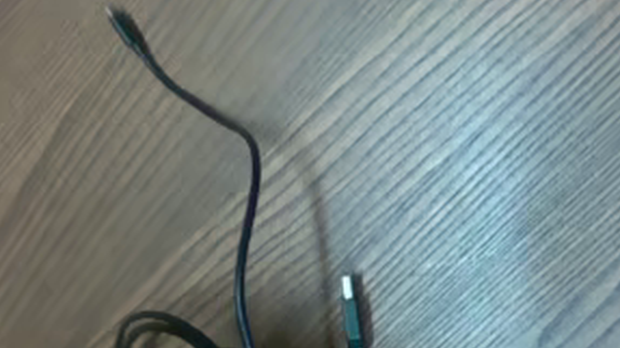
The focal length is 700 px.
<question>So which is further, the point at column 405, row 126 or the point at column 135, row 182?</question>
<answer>The point at column 135, row 182.</answer>
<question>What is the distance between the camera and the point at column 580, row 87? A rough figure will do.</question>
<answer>13 inches.</answer>
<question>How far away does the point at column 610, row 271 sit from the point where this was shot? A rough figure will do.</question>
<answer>13 inches.</answer>
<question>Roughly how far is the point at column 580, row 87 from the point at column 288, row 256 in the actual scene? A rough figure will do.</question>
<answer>7 inches.</answer>
